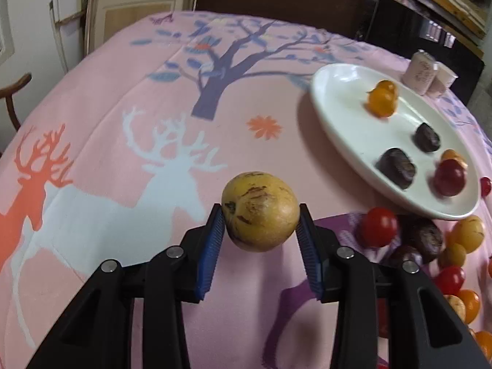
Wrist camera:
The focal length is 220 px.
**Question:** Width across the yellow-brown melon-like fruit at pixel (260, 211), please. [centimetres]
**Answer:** 3.6 cm

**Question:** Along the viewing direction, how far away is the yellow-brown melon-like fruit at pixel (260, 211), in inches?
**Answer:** 3.8 in

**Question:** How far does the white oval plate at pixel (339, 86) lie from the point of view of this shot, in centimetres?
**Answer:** 27.3 cm

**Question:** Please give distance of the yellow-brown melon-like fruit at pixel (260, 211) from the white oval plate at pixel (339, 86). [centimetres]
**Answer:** 23.7 cm

